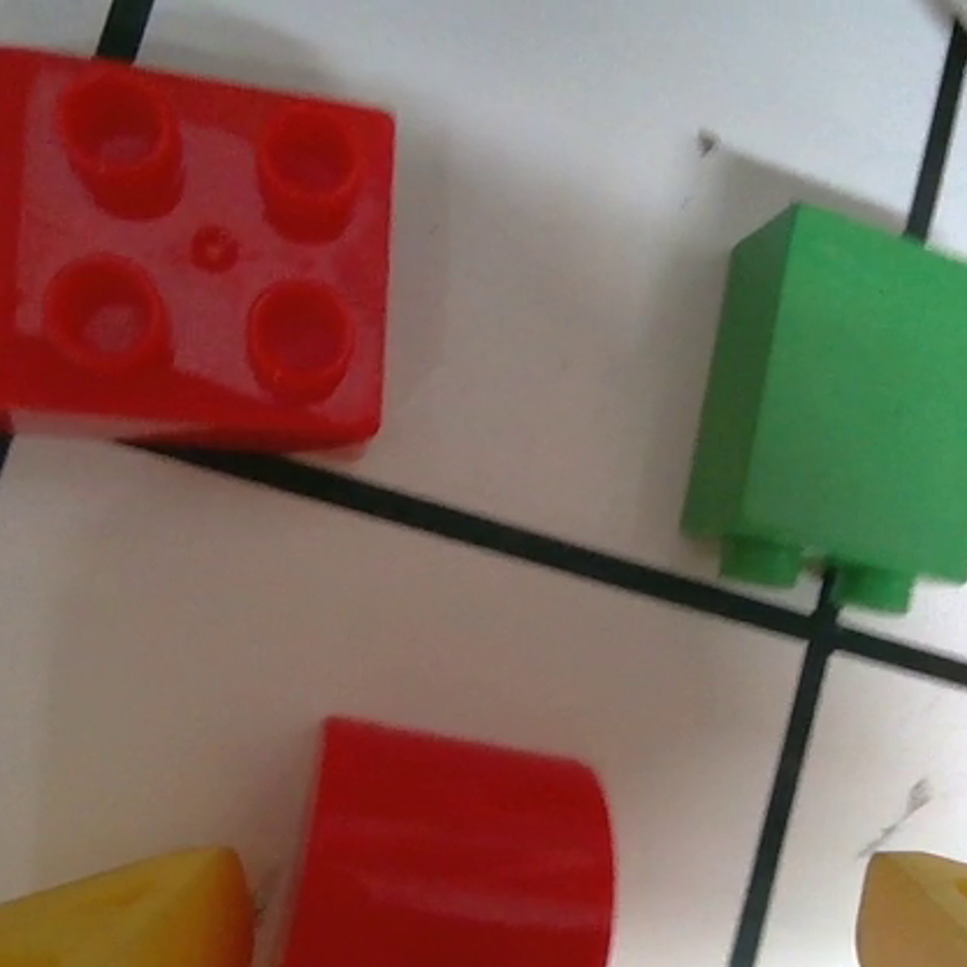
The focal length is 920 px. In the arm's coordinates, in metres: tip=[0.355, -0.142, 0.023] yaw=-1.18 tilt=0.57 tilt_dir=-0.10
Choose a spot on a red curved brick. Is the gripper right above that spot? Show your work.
Red curved brick: at (430, 926)
Where the gripper would land: (554, 895)
Offset right in the image ≈ -0.016 m
Offset up in the image ≈ 0.004 m
Image right, in the arm's axes = (cos(yaw), sin(yaw)) = (cos(-1.18), sin(-1.18)) = (0.381, -0.925)
Image up, in the arm's axes = (-sin(yaw), cos(yaw)) = (0.925, 0.381)
Move = offset right × image right + offset up × image up = -0.016 × (0.381, -0.925) + 0.004 × (0.925, 0.381) = (-0.002, 0.016) m
Target = tip + move = (0.355, -0.142) + (-0.002, 0.016) = (0.353, -0.126) m
Length of the move = √((-0.002)² + 0.016²) = 0.016 m
Lined up (within 0.02 m)? 0.016 < 0.02, so yes
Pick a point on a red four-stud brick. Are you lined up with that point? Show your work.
Red four-stud brick: at (142, 244)
Where the gripper would land: (554, 895)
Offset right in the image ≈ -0.039 m
Offset up in the image ≈ 0.062 m
Image right, in the arm's axes = (cos(yaw), sin(yaw)) = (cos(-1.18), sin(-1.18)) = (0.381, -0.925)
Image up, in the arm's axes = (-sin(yaw), cos(yaw)) = (0.925, 0.381)
Move = offset right × image right + offset up × image up = -0.039 × (0.381, -0.925) + 0.062 × (0.925, 0.381) = (0.042, 0.060) m
Target = tip + move = (0.355, -0.142) + (0.042, 0.060) = (0.397, -0.082) m
Length of the move = √(0.042² + 0.060²) = 0.073 m
Lined up (within 0.02 m)? 0.073 ≥ 0.02, so no
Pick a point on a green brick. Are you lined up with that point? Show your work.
Green brick: at (859, 406)
Where the gripper would land: (554, 895)
Offset right in the image ≈ 0.036 m
Offset up in the image ≈ 0.052 m
Image right, in the arm's axes = (cos(yaw), sin(yaw)) = (cos(-1.18), sin(-1.18)) = (0.381, -0.925)
Image up, in the arm's axes = (-sin(yaw), cos(yaw)) = (0.925, 0.381)
Move = offset right × image right + offset up × image up = 0.036 × (0.381, -0.925) + 0.052 × (0.925, 0.381) = (0.062, -0.013) m
Target = tip + move = (0.355, -0.142) + (0.062, -0.013) = (0.417, -0.155) m
Length of the move = √(0.062² + (-0.013)²) = 0.063 m
Lined up (within 0.02 m)? 0.063 ≥ 0.02, so no
